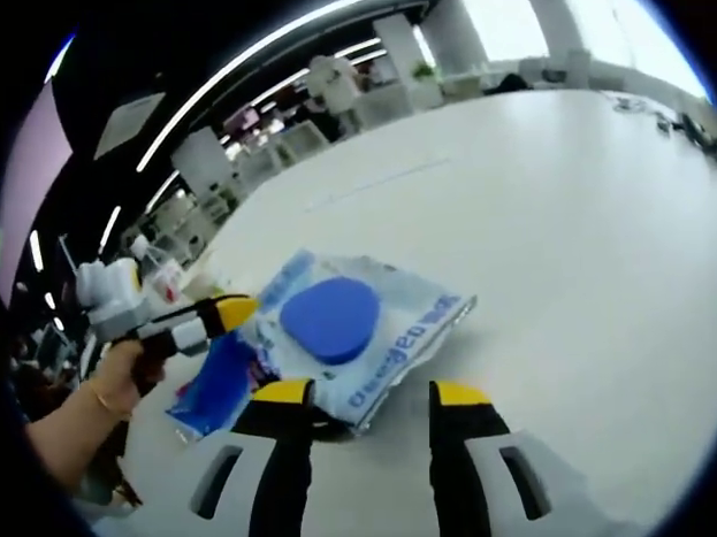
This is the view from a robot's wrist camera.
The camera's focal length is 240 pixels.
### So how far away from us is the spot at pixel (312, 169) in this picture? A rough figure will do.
About 72 cm.

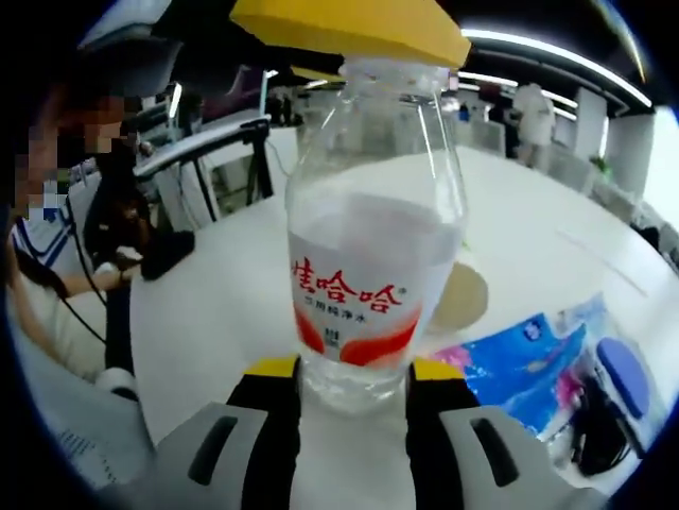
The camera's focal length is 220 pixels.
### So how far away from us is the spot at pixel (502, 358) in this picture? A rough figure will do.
About 13 cm.

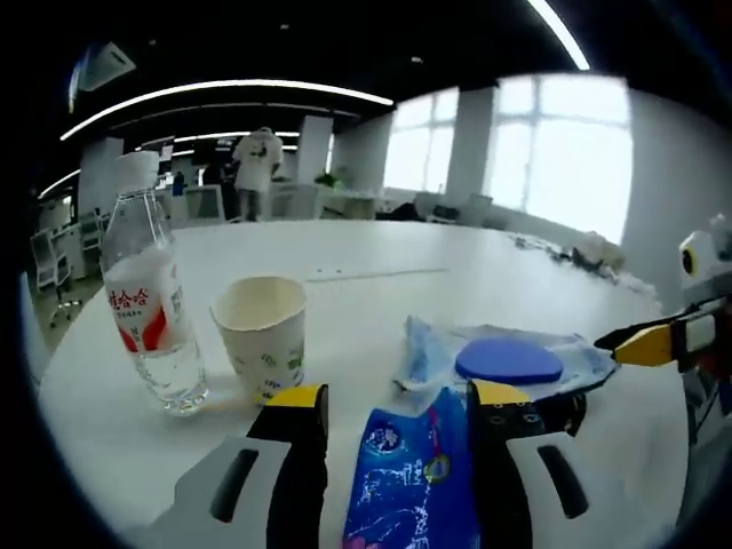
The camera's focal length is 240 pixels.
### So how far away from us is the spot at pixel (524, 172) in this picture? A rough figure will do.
About 216 cm.

